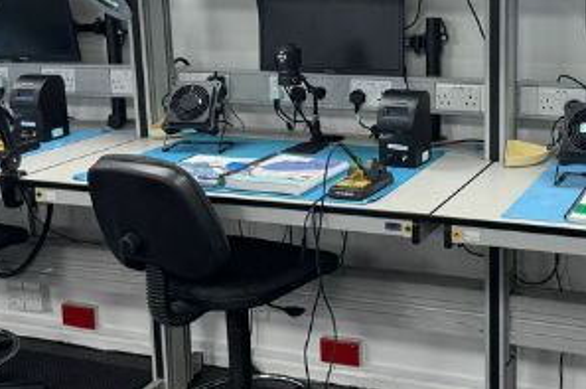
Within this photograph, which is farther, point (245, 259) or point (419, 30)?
point (419, 30)

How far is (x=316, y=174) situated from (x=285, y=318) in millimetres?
941

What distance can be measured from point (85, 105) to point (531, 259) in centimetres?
176

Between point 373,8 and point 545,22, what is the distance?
539mm

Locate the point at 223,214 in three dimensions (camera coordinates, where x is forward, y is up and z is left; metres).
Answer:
(2.45, -0.05, 0.18)

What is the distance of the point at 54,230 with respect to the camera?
3759 mm

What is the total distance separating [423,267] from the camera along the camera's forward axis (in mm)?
3103

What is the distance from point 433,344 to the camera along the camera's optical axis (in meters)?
3.08

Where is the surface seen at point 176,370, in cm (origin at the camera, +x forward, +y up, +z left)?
(328, -60, 39)

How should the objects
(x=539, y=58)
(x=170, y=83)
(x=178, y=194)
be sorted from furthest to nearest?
(x=170, y=83) > (x=539, y=58) > (x=178, y=194)

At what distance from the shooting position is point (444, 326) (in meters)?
2.85

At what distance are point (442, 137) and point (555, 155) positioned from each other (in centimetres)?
41

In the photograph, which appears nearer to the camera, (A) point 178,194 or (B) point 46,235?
(A) point 178,194

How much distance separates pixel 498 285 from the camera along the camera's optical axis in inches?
101

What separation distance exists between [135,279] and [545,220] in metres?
1.75

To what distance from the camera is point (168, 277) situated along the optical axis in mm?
2347

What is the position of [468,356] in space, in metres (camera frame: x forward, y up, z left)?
(3.03, -0.53, -0.58)

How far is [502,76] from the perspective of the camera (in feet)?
8.54

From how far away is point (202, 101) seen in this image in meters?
2.99

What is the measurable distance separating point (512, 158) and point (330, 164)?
520 millimetres

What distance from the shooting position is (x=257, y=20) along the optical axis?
3254 mm

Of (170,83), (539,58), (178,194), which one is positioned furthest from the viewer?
(170,83)
